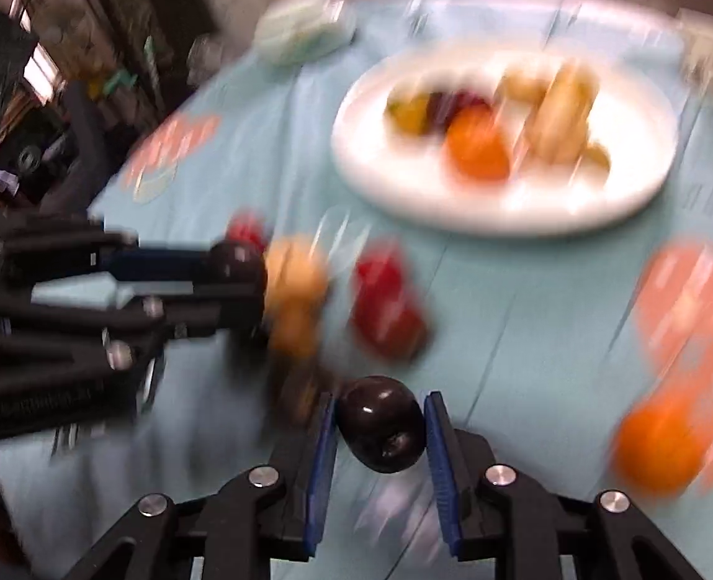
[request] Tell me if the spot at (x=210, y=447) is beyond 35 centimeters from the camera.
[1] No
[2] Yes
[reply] 1
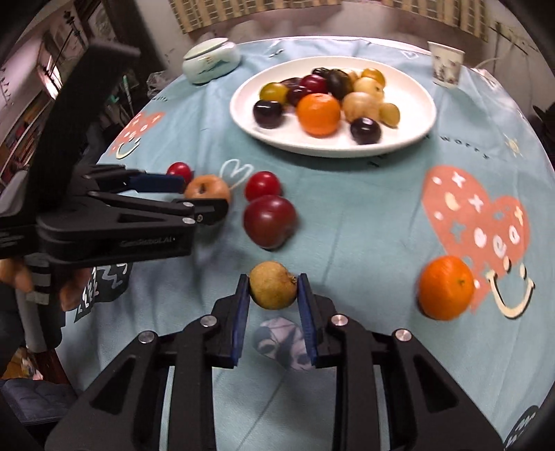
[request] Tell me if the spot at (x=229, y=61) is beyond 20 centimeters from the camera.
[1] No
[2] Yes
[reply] 2
